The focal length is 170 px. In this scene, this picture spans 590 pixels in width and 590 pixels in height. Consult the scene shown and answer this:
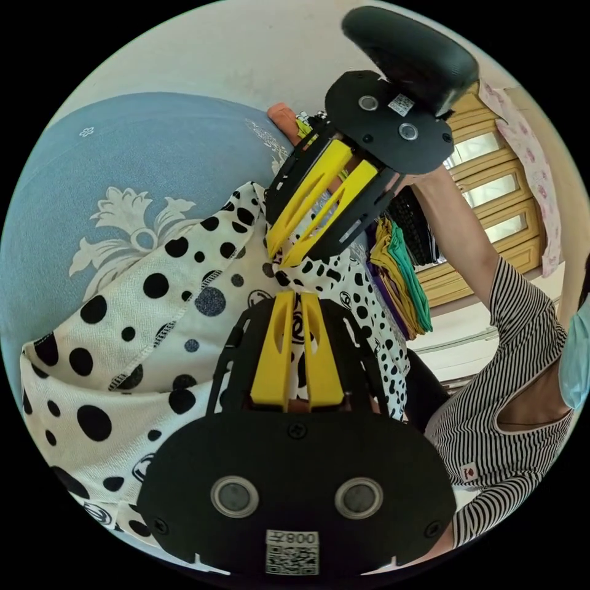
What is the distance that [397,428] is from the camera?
44 mm

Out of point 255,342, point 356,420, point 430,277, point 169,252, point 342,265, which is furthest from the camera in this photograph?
point 430,277

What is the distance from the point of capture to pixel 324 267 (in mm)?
278

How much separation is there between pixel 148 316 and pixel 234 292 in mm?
81

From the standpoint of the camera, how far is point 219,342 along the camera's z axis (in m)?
0.14

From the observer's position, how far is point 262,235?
206 millimetres

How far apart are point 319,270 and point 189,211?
0.20m

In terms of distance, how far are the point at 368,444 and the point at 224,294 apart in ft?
0.50

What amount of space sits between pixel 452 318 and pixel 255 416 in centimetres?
225.6

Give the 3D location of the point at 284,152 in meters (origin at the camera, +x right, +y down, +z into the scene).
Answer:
(-0.035, -0.374, 0.345)

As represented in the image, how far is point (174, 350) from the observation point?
0.348 feet

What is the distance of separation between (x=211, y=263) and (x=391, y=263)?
501 millimetres

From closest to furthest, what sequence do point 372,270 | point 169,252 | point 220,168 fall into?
point 169,252, point 220,168, point 372,270

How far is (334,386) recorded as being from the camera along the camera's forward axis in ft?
0.21

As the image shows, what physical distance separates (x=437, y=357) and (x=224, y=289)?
8.555ft

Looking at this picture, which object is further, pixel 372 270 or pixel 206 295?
pixel 372 270

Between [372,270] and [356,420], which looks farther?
[372,270]

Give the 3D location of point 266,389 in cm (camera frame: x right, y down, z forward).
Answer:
(-1.3, 3.6, 6.4)

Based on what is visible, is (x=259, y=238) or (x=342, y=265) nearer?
(x=259, y=238)

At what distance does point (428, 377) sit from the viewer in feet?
1.73

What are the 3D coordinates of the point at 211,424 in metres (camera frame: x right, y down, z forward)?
(-0.030, 0.043, 0.046)

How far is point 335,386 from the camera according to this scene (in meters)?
0.07

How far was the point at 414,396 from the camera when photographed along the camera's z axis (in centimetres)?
51.4
